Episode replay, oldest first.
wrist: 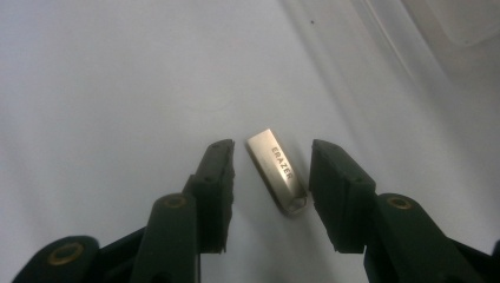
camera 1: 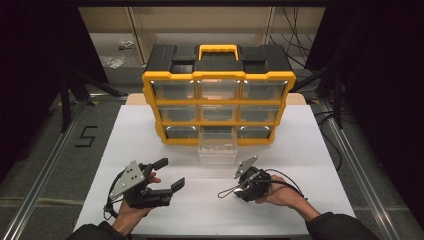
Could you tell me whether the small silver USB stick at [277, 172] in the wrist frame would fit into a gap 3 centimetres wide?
yes
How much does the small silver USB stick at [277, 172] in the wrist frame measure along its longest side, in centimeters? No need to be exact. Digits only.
4
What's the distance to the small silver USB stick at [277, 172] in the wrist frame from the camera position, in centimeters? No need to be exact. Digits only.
11
